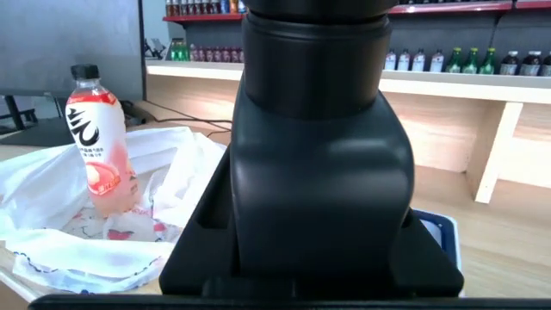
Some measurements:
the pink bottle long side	19.2 cm
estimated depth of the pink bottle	32.4 cm
